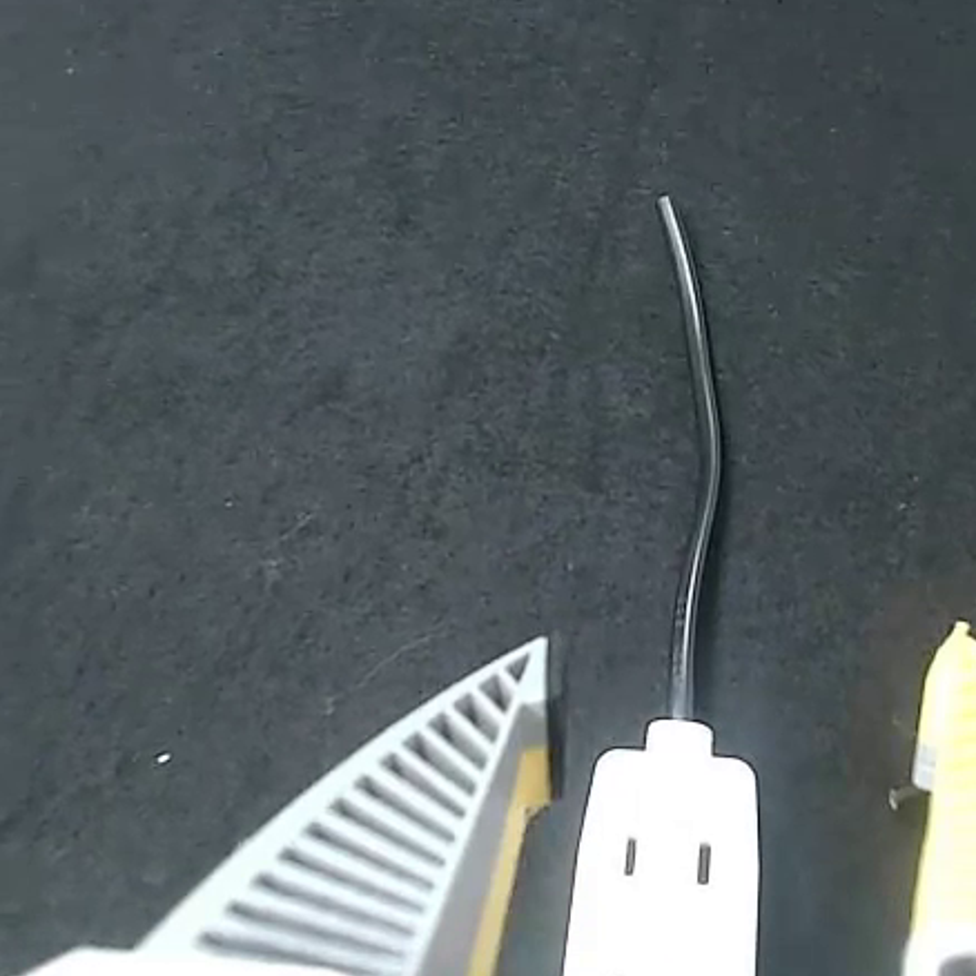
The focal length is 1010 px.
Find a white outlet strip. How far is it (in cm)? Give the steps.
Location: (665, 883)
Opposite edges: (576, 877), (758, 883)
Apparent size = sqrt((758 - 576)**2 + (883 - 877)**2) = 182 px
Actual size ~ 2.9 cm
Depth = focal length * actual size / apparent size = 1010 * 2.9 / 182 = 16.1 cm
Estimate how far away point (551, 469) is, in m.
0.215
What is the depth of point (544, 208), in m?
0.248
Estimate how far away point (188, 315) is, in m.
0.238
